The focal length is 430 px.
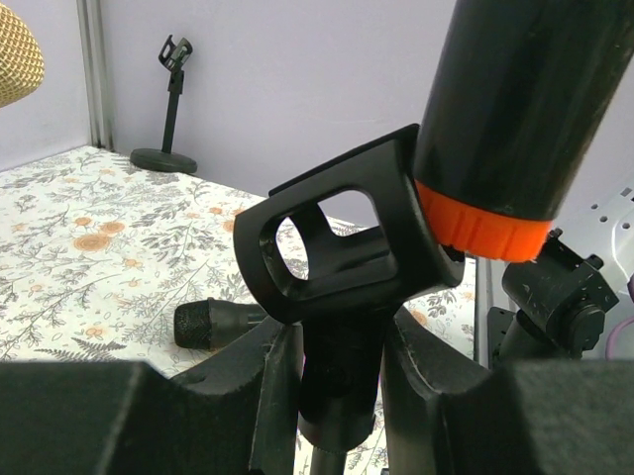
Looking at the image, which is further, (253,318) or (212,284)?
(212,284)

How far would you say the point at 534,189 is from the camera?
77mm

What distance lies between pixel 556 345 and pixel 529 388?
403 mm

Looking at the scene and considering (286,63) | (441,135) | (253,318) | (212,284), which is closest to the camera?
(441,135)

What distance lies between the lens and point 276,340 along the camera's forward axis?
97 millimetres

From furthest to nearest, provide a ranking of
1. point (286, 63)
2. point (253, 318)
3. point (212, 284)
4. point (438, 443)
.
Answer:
1. point (286, 63)
2. point (212, 284)
3. point (253, 318)
4. point (438, 443)

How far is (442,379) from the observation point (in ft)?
0.23

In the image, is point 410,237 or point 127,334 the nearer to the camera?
point 410,237

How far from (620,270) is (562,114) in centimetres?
33.9

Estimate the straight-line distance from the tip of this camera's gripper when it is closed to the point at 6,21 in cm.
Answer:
18.3

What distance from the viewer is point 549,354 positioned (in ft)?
1.25

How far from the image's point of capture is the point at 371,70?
0.66m

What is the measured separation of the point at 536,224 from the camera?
0.08 metres

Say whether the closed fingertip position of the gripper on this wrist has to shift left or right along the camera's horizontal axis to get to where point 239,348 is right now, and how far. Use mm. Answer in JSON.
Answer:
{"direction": "left", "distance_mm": 26}

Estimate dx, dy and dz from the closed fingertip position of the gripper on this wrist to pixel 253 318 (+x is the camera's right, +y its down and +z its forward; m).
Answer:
(-0.069, 0.056, 0.259)

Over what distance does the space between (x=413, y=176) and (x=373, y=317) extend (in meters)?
0.04

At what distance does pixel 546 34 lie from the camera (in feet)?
0.22

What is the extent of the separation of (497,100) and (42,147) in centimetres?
84.6

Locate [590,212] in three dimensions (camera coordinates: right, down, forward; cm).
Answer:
(24.2, -2.2, 35.7)

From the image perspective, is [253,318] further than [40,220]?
No

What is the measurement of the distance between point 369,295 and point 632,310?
0.64 meters

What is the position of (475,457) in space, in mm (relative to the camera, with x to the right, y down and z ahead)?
(17, 24, 44)

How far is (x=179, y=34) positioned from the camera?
2.397 feet

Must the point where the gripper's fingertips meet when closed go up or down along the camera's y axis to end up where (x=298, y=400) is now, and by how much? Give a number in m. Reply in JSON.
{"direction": "down", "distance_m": 0.021}

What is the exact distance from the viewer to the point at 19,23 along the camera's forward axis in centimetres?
19.6

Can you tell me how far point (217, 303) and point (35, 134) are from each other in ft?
1.79

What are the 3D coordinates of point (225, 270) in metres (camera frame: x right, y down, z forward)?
(-0.110, 0.040, 0.526)
